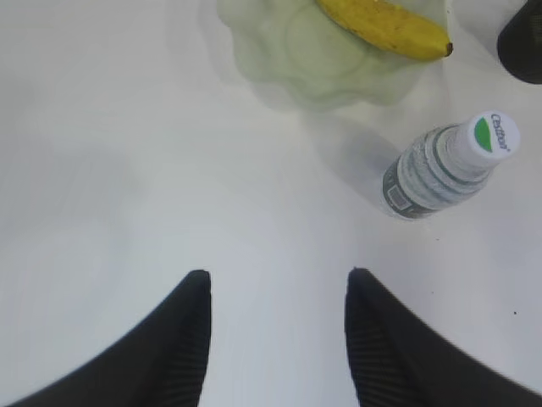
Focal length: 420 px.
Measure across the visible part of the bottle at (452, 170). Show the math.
Physical size ≈ 5.8 cm
Opposite edges: (436, 128), (465, 200)
Apparent size = √((465 - 436)² + (200 - 128)²) = 78 px
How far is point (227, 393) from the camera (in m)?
0.388
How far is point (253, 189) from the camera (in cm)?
42.7
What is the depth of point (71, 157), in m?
0.438
